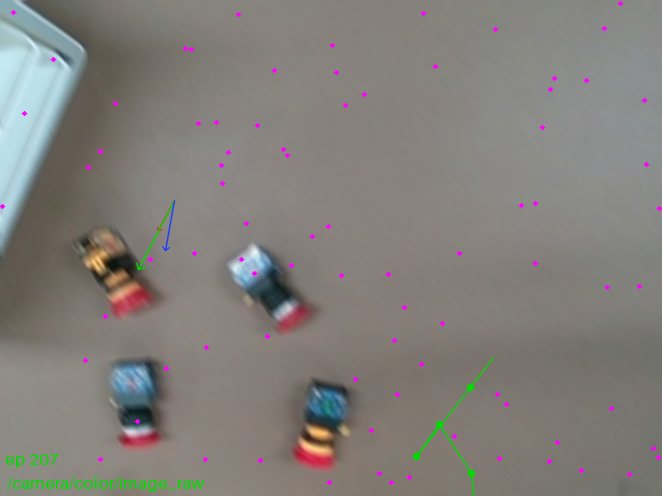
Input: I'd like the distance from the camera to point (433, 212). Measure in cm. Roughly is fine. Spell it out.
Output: sixty-two centimetres
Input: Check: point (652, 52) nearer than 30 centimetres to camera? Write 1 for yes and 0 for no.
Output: 0
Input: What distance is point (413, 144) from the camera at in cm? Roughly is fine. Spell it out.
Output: sixty-two centimetres
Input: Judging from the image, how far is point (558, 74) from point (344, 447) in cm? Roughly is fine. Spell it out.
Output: thirty-nine centimetres
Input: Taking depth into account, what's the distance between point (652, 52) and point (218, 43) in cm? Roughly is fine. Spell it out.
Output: thirty-nine centimetres
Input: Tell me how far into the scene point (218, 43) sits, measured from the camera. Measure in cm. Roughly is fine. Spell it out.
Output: sixty centimetres
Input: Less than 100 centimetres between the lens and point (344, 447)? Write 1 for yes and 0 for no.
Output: 1
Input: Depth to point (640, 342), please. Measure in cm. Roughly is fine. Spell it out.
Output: sixty-four centimetres
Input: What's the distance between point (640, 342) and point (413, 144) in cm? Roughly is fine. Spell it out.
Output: twenty-nine centimetres
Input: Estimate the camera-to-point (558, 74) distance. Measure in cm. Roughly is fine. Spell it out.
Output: sixty-two centimetres
